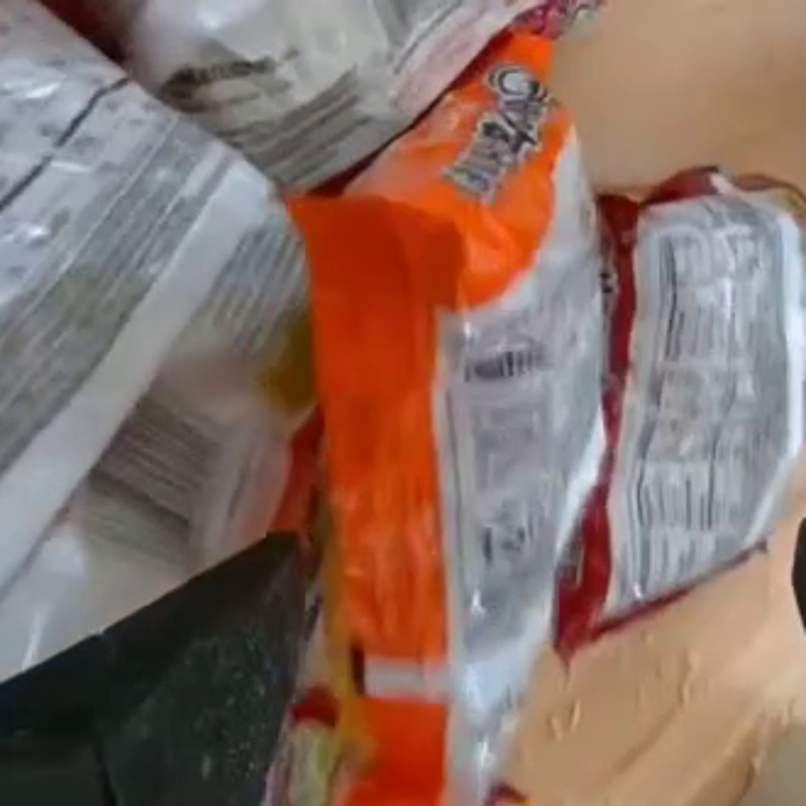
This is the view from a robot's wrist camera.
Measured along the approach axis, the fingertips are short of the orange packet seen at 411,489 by 0.02 m.
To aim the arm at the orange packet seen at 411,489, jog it 0.02 m left and 0.00 m up.
